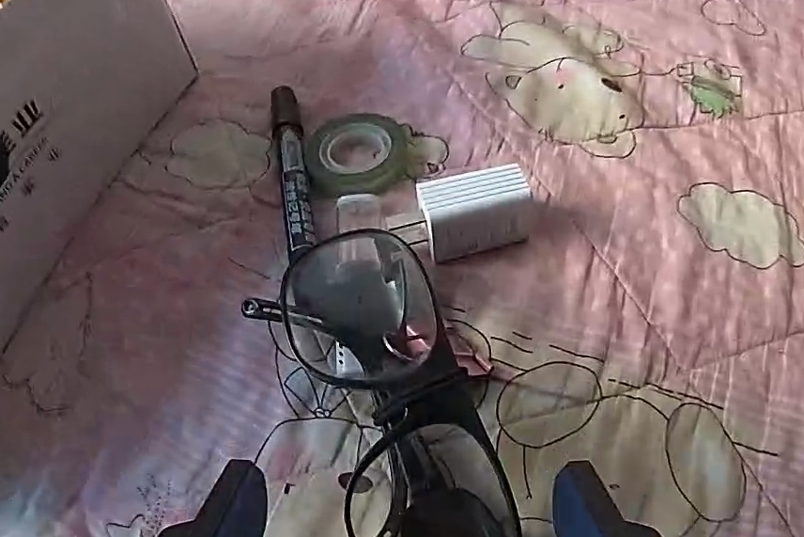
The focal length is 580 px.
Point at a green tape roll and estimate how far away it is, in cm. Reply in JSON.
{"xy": [359, 151], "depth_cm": 26.0}
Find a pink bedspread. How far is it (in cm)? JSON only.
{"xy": [776, 300], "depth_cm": 21.0}
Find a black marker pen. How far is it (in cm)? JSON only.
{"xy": [286, 109], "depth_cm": 27.3}
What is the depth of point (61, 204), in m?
0.246
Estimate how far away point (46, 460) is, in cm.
20.7
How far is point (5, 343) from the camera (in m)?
0.236
